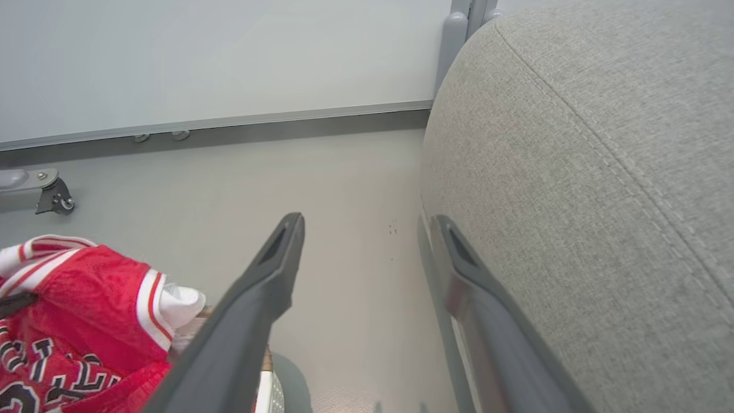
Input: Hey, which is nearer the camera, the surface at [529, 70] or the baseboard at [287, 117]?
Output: the surface at [529, 70]
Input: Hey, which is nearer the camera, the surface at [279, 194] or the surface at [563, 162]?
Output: the surface at [563, 162]
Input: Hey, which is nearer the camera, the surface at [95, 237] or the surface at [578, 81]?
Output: the surface at [578, 81]
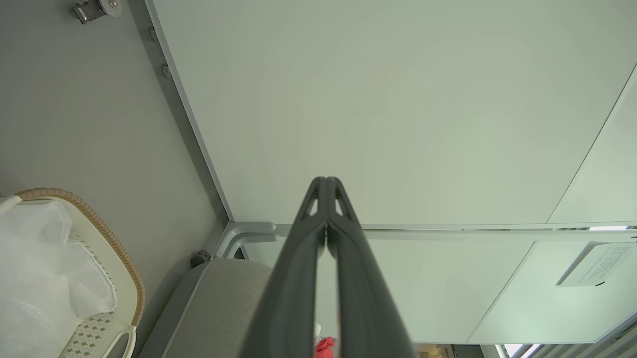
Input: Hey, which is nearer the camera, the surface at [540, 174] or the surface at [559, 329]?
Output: the surface at [540, 174]
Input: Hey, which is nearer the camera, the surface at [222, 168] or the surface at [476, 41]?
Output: the surface at [476, 41]
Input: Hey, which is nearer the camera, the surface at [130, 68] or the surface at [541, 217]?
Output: the surface at [130, 68]
